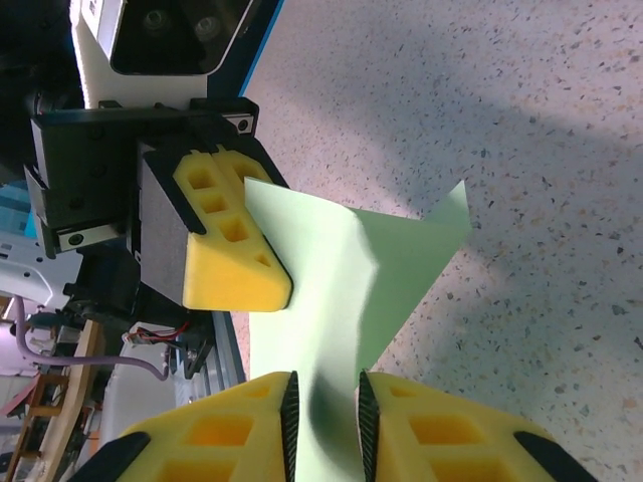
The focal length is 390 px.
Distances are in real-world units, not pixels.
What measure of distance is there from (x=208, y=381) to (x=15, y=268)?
0.222 metres

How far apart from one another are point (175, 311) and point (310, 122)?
28.1 cm

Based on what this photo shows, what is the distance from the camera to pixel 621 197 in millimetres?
142

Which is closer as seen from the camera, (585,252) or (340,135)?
(585,252)

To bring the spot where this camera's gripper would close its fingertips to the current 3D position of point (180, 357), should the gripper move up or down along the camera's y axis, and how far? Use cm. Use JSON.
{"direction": "down", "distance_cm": 11.7}

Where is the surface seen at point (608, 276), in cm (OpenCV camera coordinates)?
(10.1, 1.1, 13.8)

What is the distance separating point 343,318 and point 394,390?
44 mm

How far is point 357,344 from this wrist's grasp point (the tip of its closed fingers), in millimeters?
29

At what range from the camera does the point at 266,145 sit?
18.85 inches

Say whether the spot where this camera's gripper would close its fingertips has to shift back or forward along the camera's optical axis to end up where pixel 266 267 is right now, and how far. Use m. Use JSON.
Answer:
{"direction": "forward", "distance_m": 0.042}

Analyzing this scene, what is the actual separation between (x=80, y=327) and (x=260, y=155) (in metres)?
2.273

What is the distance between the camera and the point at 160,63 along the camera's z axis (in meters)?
0.137

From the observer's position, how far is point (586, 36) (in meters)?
0.170

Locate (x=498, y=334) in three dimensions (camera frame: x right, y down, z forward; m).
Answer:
(0.075, 0.038, 0.167)

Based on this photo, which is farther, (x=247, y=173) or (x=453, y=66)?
(x=453, y=66)

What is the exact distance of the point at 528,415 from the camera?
148 millimetres

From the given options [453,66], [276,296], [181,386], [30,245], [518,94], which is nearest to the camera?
[276,296]

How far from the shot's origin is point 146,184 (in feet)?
0.454

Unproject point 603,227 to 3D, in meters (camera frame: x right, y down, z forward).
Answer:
(0.104, -0.007, 0.144)

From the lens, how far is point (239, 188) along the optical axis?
149mm

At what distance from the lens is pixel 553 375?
0.474ft

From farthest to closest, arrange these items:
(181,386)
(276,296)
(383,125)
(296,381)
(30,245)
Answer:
1. (181,386)
2. (30,245)
3. (383,125)
4. (276,296)
5. (296,381)

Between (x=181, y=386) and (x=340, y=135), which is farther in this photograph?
(x=181, y=386)

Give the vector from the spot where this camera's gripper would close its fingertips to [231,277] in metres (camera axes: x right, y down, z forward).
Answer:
(-0.033, -0.023, 0.042)

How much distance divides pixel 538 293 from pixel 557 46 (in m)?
0.117

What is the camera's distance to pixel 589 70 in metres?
0.165
